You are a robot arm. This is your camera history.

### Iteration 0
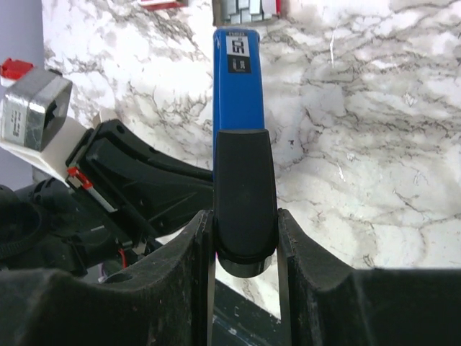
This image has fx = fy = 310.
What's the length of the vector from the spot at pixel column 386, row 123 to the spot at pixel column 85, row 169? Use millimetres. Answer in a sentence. That's roughly 242 millimetres.

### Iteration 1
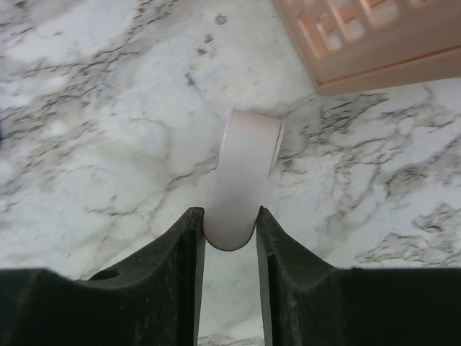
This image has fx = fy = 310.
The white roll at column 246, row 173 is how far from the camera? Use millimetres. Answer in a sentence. Its depth is about 127 millimetres.
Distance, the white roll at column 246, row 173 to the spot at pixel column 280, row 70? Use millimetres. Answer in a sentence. It comes to 75 millimetres.
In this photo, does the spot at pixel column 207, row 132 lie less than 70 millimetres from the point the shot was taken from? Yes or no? No
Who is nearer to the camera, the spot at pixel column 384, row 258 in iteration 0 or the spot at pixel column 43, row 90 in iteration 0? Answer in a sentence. That's the spot at pixel column 43, row 90 in iteration 0.

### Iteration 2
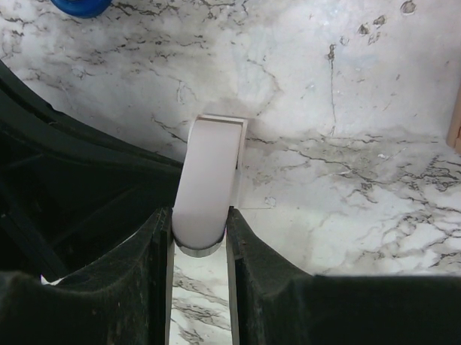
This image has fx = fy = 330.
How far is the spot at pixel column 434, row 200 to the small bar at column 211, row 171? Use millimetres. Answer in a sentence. I get 124 millimetres.

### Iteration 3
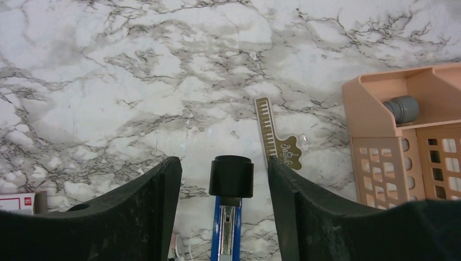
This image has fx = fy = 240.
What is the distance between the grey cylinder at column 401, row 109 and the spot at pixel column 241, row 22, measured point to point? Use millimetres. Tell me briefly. ~217 millimetres
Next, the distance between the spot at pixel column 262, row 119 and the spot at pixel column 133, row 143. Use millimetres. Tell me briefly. approx 166 millimetres
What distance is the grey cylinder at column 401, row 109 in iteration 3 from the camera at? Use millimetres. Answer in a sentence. That's 266 millimetres.

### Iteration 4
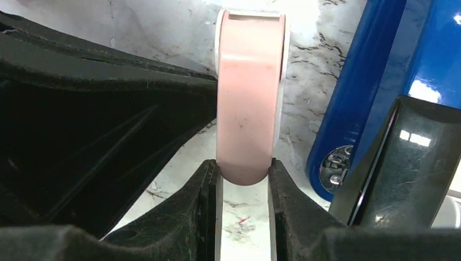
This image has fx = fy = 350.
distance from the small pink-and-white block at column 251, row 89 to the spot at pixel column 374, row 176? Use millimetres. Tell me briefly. About 50 millimetres, straight-line.
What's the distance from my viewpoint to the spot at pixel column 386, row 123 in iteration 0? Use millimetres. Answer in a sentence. I'd say 258 millimetres.
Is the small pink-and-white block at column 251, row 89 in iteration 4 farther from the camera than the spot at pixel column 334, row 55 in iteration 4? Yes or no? No
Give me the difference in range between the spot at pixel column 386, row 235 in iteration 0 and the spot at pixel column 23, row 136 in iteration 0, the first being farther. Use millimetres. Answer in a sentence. I'd say 66 millimetres.
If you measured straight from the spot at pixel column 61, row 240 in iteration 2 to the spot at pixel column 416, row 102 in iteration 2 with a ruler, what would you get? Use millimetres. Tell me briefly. approx 176 millimetres
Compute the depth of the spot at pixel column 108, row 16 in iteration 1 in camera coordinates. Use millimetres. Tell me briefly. 166 millimetres or so.
